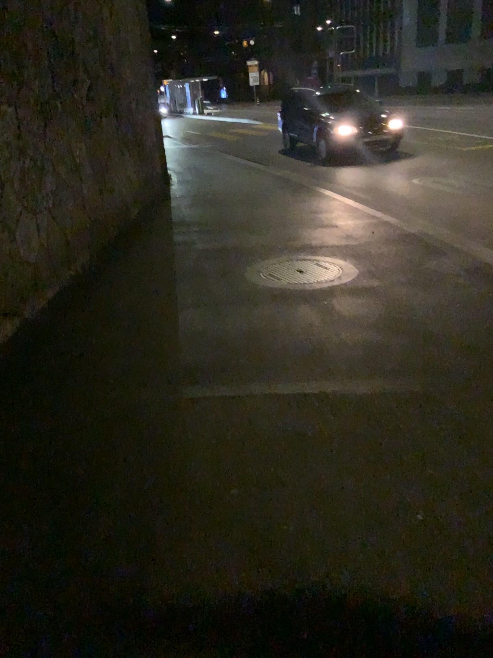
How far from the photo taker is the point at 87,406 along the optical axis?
9.36 feet

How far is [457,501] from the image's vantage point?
6.82 ft

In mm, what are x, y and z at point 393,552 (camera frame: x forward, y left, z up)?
(1850, -499, -780)

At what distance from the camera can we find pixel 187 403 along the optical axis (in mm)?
2852

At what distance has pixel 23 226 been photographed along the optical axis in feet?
13.3

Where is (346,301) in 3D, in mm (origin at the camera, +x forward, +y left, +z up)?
(4102, -760, 158)

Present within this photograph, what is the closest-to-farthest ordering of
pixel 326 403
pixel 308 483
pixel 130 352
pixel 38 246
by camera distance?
pixel 308 483, pixel 326 403, pixel 130 352, pixel 38 246

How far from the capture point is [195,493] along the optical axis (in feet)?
7.13

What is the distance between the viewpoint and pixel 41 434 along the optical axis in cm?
262

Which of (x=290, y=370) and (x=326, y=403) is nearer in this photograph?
(x=326, y=403)

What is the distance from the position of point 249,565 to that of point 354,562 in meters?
0.35

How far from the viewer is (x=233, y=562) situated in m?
1.83

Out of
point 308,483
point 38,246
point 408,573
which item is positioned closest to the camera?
point 408,573

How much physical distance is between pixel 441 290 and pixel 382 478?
2377mm

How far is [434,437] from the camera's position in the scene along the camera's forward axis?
2.46 meters

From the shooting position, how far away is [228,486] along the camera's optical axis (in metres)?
2.21

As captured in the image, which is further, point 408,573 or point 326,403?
point 326,403

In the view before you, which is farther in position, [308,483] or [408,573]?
[308,483]

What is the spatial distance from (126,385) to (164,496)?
101 centimetres

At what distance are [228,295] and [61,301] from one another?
1.38 meters

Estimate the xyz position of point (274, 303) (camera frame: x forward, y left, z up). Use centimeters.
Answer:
(412, -22, 14)

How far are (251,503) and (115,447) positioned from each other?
74 centimetres

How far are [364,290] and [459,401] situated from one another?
5.57 ft
